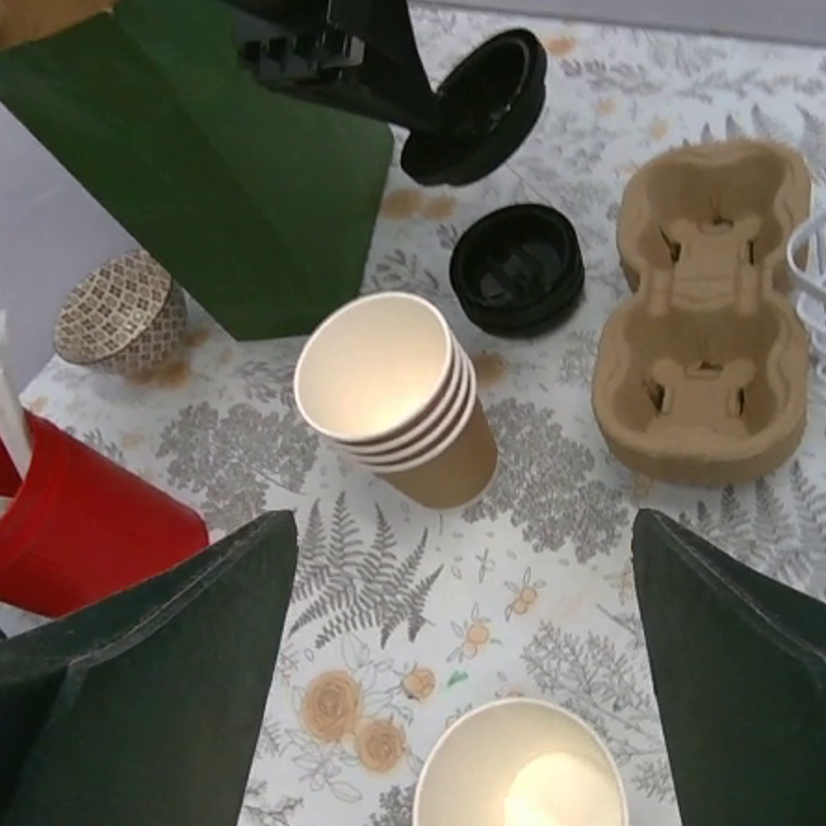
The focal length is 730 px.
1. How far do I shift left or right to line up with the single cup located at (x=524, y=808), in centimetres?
3.0 centimetres right
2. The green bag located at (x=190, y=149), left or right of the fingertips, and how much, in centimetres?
16.1 centimetres left
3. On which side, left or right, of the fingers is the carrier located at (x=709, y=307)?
right
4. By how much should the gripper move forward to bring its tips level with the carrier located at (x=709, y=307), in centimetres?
around 22.4 centimetres
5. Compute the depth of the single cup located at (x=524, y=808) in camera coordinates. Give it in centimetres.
around 36.9 centimetres
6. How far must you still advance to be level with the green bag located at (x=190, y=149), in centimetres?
around 31.5 centimetres
